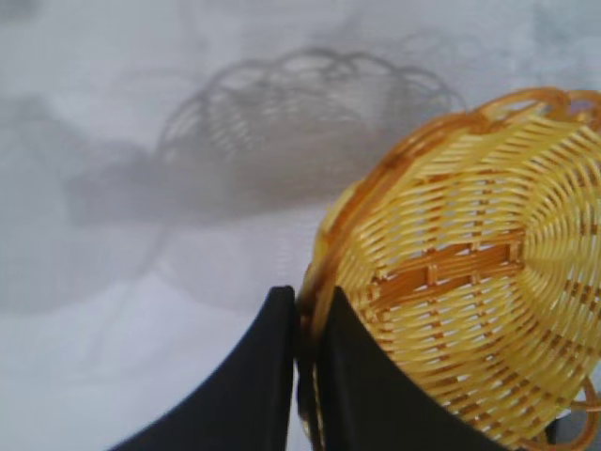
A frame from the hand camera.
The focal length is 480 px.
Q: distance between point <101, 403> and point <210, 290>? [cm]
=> 6.5 cm
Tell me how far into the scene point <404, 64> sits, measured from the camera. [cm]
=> 24.0 cm
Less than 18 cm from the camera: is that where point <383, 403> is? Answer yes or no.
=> Yes
